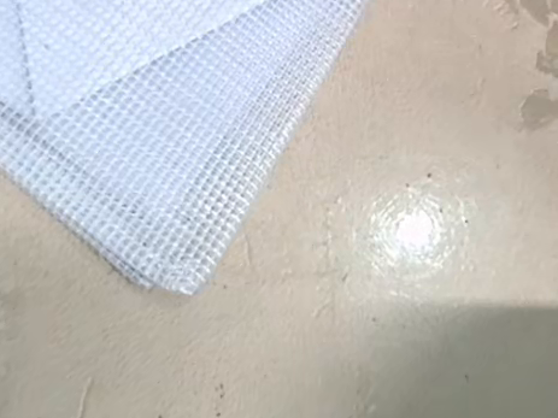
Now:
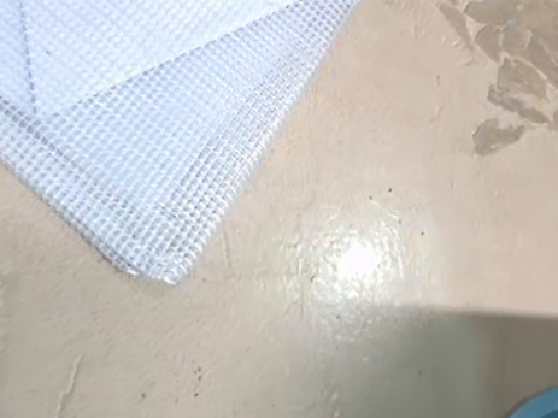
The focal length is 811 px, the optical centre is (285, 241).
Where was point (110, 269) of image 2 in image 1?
[120, 280]
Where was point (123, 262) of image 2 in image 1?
[134, 272]
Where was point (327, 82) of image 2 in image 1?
[356, 59]
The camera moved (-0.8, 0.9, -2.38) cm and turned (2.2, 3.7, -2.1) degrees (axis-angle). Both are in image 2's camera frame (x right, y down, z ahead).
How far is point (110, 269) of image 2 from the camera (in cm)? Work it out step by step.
Match in image 1: (120, 280)
Lens distortion: small
Corrected for the turn = (120, 280) rotated by (-2.2, -3.7, 2.1) degrees = (62, 305)
Disparity in x = 62 - 110 = -48 px
Pixels from centre = 62 - 285 = -223 px
Depth = (focal length · move right - pixels from centre · move ahead) / disparity = (811 · (-0.8) - (-223) · (-2.38)) / (-48) = (-648.8 - 530.74) / (-48) = -1179.54 / (-48) = 24.6 cm
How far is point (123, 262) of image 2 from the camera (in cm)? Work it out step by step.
Match in image 1: (134, 272)
Lens distortion: small
Corrected for the turn = (134, 272) rotated by (-2.2, -3.7, 2.1) degrees = (77, 297)
Disparity in x = 77 - 123 = -46 px
Pixels from centre = 77 - 285 = -208 px
Depth = (focal length · move right - pixels from centre · move ahead) / disparity = (811 · (-0.8) - (-208) · (-2.38)) / (-46) = (-648.8 - 495.04) / (-46) = -1143.84 / (-46) = 24.9 cm
